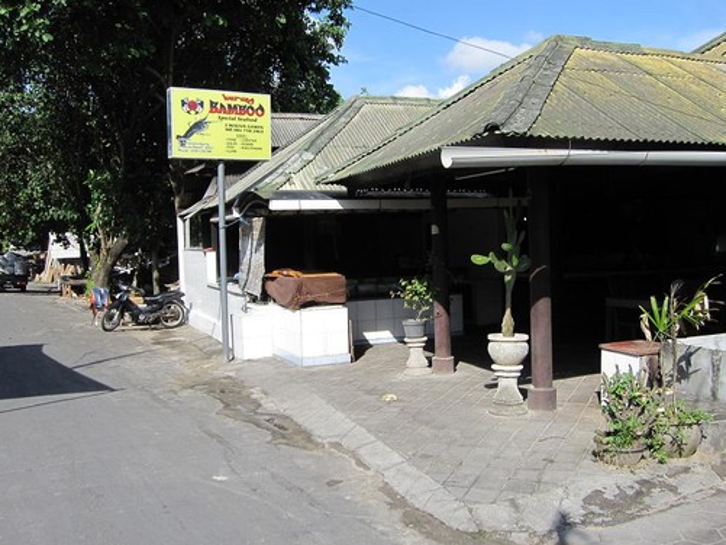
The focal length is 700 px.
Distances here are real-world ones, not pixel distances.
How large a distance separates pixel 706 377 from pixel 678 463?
1.12 m

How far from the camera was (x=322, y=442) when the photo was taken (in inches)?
274

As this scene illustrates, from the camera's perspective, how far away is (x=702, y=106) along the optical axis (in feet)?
25.8

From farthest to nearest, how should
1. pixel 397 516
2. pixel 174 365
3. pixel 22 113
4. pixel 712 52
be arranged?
pixel 22 113, pixel 174 365, pixel 712 52, pixel 397 516

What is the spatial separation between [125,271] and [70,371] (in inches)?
748

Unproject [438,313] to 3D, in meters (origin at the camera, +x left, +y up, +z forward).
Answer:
(-1.01, -0.55, 9.41)

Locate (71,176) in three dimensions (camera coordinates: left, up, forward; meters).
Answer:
(10.36, 3.43, 25.21)

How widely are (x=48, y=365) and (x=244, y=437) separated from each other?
624 centimetres

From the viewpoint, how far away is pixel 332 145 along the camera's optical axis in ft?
41.0

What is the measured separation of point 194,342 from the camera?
1432cm

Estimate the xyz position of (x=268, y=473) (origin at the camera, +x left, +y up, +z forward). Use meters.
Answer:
(0.79, -1.69, 5.96)

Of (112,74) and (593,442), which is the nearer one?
(593,442)

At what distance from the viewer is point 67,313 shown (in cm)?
2195

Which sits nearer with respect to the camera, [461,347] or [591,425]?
[591,425]

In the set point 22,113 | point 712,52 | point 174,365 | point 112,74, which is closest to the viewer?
point 712,52

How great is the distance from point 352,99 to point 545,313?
8407mm

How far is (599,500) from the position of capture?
16.2 ft

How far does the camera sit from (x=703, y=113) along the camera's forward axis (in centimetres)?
764

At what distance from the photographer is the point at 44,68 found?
20341mm

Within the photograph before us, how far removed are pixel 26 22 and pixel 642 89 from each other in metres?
13.2

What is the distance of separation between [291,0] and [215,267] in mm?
7281

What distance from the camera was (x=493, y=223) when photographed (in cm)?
1345
